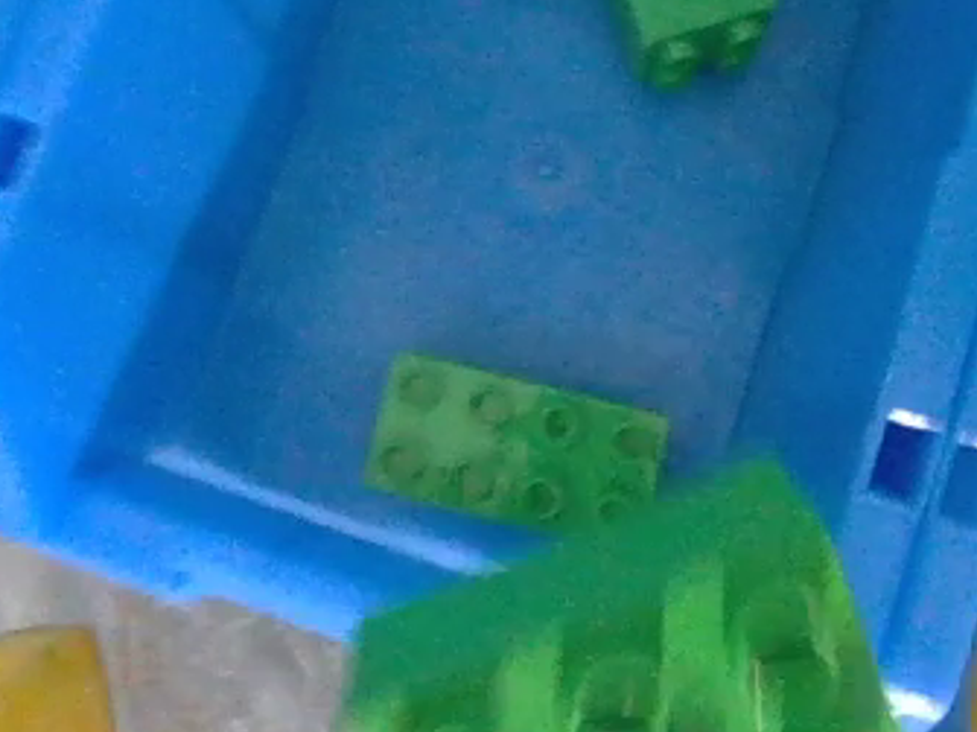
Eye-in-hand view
Please estimate the real-world length of the green brick at (x=473, y=441), taking its longest visible dimension.
(A) 6 centimetres
(B) 13 centimetres
(C) 3 centimetres
(D) 29 centimetres
A
The green brick at (x=473, y=441) — how wide is it in reality?
(A) 1 centimetre
(B) 3 centimetres
B
Checking: how far is the green brick at (x=473, y=441) from my camera right now?
(A) 25 centimetres
(B) 13 centimetres
(C) 6 centimetres
(D) 3 centimetres
A
